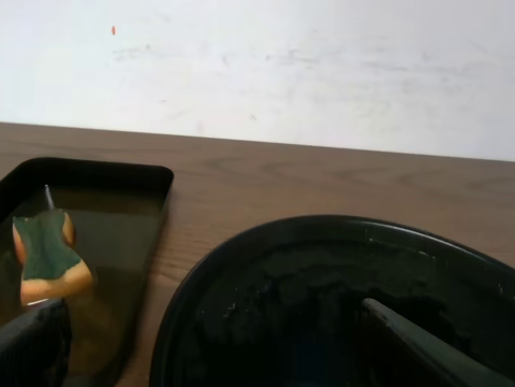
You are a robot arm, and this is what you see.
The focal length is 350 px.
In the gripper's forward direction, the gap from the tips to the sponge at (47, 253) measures 7.1 inches.
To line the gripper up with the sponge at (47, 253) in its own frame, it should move 5.7 inches to the left and 4.3 inches down.
